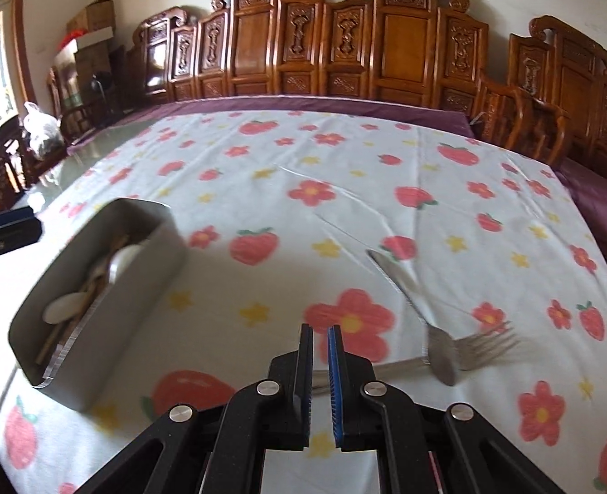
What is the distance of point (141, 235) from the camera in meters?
0.296

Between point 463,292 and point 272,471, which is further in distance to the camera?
point 463,292

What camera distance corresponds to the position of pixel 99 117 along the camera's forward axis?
51.50 inches

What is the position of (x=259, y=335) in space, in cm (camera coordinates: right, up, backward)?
(-3.4, -6.7, -20.4)

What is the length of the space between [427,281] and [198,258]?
0.221 metres

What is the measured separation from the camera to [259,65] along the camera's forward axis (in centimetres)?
113.5

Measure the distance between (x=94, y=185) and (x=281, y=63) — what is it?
1027 millimetres

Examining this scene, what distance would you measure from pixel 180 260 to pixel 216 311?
0.237 feet

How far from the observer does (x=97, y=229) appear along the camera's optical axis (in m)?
0.260

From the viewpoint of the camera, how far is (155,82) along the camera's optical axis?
1.366 meters

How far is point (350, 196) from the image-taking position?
0.328m

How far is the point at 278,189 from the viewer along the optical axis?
346 millimetres

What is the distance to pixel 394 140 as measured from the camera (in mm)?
451

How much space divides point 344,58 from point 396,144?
846 millimetres

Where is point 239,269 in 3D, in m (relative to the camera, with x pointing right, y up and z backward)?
(-0.060, -0.020, -0.255)

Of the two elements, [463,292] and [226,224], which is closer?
[463,292]
